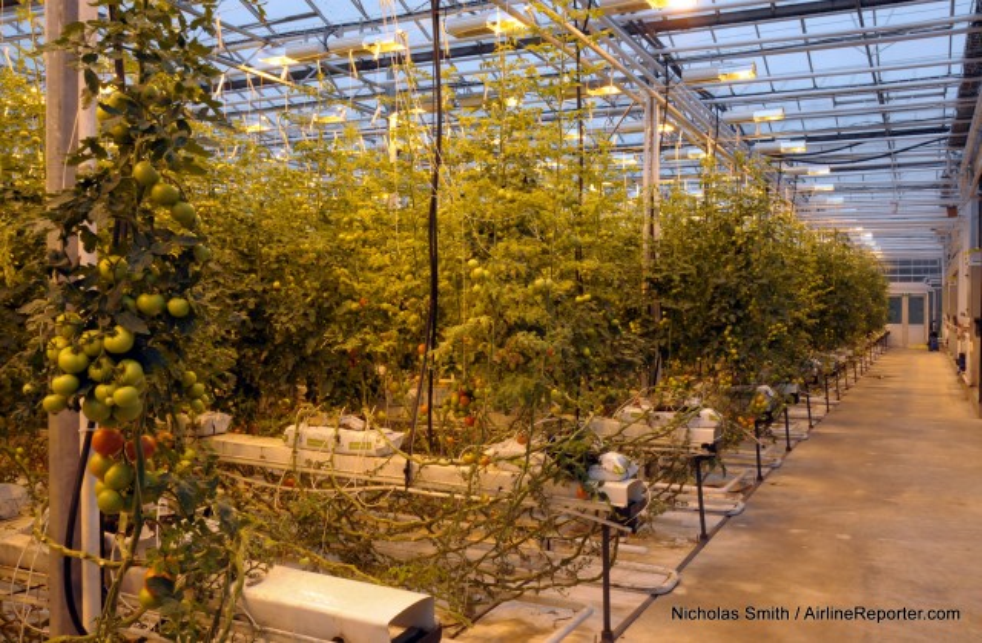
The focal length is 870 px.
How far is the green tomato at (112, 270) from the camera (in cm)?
145.2
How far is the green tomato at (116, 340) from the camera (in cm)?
137.2
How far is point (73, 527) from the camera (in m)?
1.616
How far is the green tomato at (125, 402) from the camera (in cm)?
133.6
